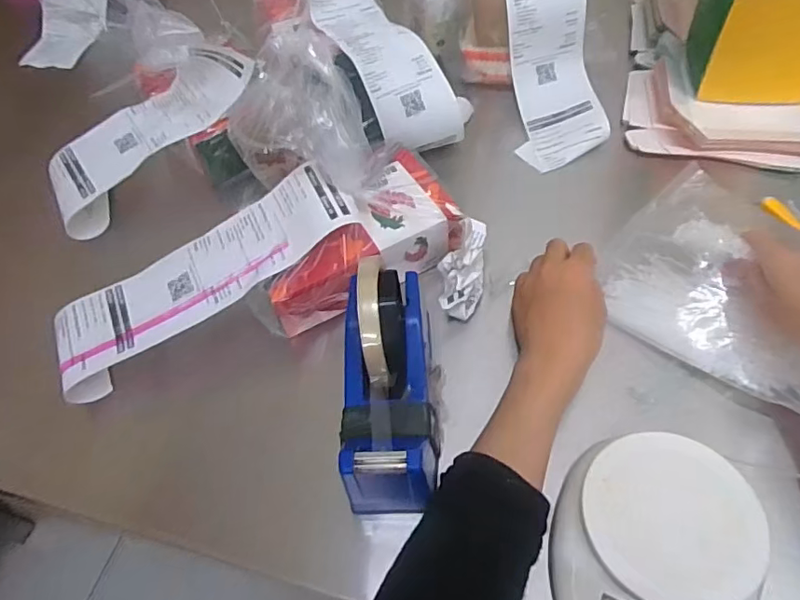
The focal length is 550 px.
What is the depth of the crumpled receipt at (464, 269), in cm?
45.5
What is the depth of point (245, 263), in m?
0.408
